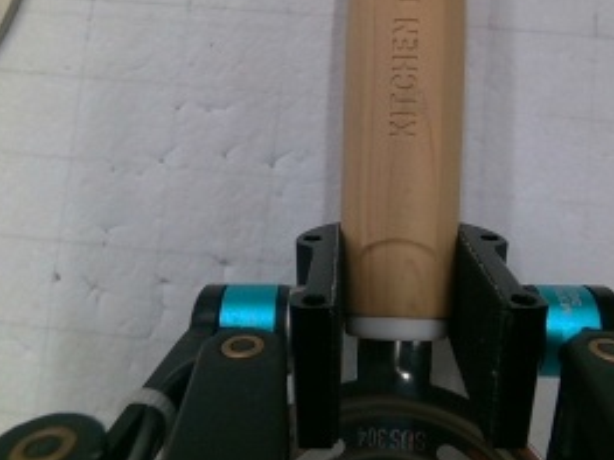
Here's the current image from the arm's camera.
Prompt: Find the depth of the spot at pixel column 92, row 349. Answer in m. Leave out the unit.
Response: 0.118

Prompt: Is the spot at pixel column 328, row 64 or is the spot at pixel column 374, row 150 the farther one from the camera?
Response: spot at pixel column 328, row 64

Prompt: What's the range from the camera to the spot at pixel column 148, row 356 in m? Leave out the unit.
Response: 0.117

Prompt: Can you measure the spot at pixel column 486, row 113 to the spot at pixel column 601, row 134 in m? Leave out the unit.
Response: 0.026

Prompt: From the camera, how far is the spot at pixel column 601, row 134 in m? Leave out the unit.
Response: 0.110

